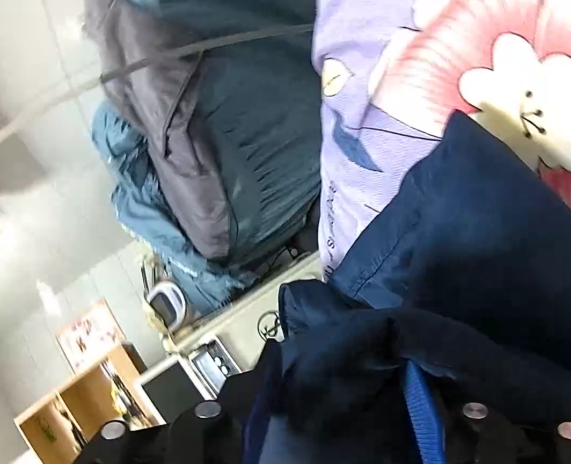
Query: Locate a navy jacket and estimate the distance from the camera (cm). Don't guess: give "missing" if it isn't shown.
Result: (x=527, y=289), 9.7 cm
